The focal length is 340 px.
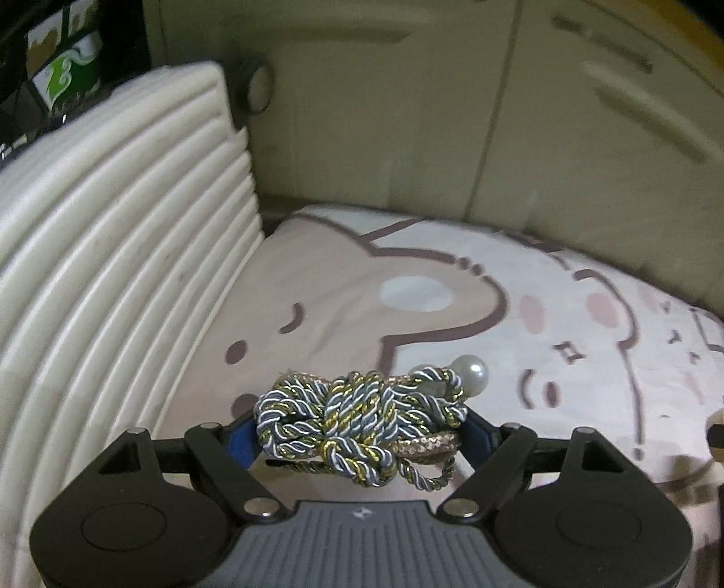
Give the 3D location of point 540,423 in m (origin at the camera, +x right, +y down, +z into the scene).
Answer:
(0.136, 0.070, 0.226)

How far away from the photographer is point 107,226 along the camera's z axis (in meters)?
0.139

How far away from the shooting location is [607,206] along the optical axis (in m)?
0.287

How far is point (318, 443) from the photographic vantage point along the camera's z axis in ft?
0.376

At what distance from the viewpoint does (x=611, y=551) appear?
0.038 metres

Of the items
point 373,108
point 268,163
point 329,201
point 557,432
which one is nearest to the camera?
point 557,432

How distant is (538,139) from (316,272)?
0.256 metres

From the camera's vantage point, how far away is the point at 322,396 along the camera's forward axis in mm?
125

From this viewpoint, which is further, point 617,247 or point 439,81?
point 617,247

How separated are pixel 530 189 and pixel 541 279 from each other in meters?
0.097

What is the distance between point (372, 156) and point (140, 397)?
0.307 meters

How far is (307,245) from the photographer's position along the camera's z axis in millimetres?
328

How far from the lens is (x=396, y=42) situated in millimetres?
213

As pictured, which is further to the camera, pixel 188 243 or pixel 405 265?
pixel 405 265

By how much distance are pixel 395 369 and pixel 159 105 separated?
246 mm

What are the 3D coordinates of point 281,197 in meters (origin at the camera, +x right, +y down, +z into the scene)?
(-0.097, -0.161, 0.376)

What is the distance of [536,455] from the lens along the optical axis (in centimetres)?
8.6

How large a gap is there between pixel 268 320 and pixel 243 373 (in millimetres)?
53

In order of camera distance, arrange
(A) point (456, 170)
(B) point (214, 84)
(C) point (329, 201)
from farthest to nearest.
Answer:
(C) point (329, 201) > (A) point (456, 170) > (B) point (214, 84)

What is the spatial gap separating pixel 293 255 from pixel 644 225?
41.0cm

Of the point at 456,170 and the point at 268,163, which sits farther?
the point at 268,163

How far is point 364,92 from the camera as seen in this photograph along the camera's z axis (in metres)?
0.259

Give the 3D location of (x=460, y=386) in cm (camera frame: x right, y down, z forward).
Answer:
(3.9, 2.2, 12.8)
